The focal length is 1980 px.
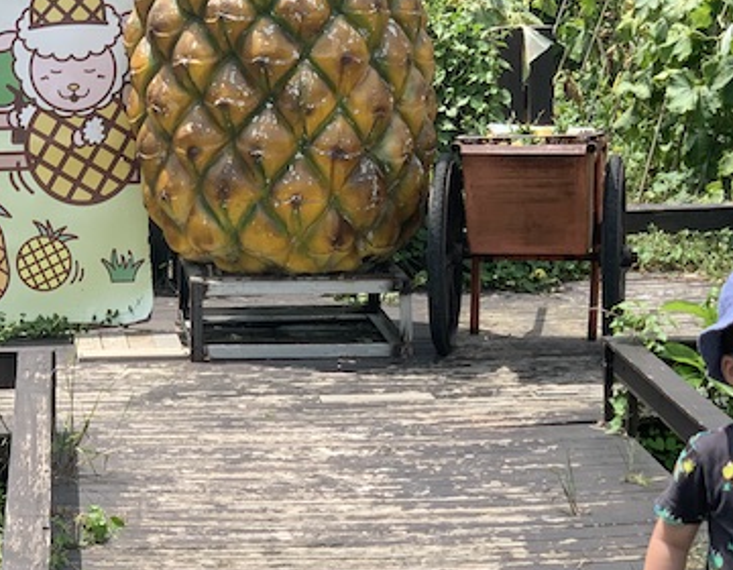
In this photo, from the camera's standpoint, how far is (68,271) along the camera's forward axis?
9595 millimetres

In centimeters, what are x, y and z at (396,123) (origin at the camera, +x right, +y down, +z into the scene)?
(13, -72, 886)

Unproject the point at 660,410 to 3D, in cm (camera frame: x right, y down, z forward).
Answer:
(98, 42, 662)

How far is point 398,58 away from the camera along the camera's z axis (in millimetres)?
8784

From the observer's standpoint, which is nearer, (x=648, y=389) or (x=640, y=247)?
(x=648, y=389)

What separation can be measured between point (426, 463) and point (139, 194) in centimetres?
300

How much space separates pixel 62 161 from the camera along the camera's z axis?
9.56 metres

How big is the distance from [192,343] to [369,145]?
3.84 ft

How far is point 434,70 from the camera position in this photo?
967cm

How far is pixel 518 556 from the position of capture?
6210mm

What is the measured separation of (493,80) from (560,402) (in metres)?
3.08

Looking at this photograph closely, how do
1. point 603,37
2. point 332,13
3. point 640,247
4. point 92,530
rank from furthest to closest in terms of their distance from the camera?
point 603,37
point 640,247
point 332,13
point 92,530

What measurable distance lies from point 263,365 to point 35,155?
1709 millimetres

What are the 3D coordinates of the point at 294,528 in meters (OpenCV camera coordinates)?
(-0.24, 0.79, 6.46)

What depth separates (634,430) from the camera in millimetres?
7475

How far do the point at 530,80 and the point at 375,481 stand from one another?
4.76 meters

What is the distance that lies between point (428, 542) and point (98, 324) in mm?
3665

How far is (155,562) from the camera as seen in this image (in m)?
6.11

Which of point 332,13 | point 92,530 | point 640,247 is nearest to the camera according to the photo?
point 92,530

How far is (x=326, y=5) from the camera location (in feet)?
28.3

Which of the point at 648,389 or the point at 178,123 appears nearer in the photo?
the point at 648,389

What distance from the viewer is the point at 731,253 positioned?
11.1 m

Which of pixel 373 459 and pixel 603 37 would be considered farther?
pixel 603 37
